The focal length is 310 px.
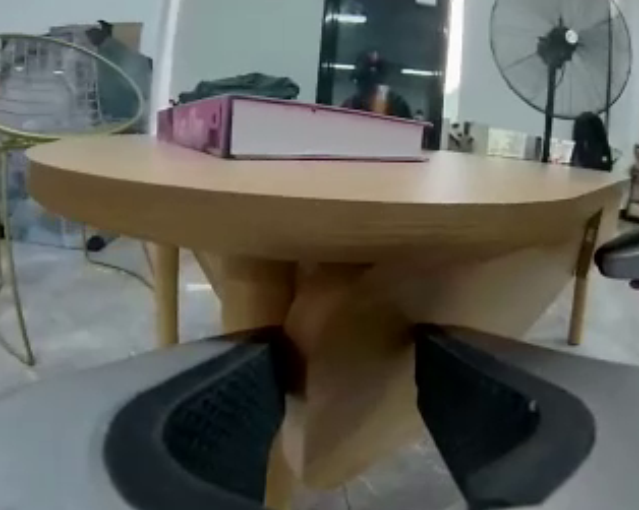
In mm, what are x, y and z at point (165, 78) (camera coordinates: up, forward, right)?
(926, 1416, -876)

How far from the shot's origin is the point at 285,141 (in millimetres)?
147

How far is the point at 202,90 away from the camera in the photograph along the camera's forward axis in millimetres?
1196

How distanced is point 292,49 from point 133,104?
0.916 metres

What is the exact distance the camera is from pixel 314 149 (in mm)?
159

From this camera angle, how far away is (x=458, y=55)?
1.593 meters

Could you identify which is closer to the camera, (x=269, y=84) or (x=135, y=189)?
(x=135, y=189)

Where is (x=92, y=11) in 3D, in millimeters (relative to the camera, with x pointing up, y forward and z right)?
(1210, 1112, -1279)

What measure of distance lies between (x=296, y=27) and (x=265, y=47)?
218 millimetres

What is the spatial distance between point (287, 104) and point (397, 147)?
0.304ft

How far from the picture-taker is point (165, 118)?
264 mm

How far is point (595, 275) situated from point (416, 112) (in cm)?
106.1

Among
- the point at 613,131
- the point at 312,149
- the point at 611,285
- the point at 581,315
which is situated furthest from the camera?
the point at 613,131

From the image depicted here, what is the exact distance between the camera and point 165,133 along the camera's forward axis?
0.861 ft

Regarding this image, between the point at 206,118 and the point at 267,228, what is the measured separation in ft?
0.386

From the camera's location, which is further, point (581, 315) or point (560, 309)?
point (560, 309)

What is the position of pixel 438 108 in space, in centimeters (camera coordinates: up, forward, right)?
(43.3, 80.7, 36.1)

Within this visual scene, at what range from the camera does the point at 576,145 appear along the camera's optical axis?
1925 mm

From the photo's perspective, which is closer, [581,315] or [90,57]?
[581,315]

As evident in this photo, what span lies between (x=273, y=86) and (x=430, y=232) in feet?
4.721

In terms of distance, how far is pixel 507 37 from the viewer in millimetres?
1031

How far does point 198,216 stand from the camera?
6.9 centimetres

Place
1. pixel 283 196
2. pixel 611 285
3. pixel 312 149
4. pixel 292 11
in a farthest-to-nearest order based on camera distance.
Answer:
pixel 292 11, pixel 611 285, pixel 312 149, pixel 283 196
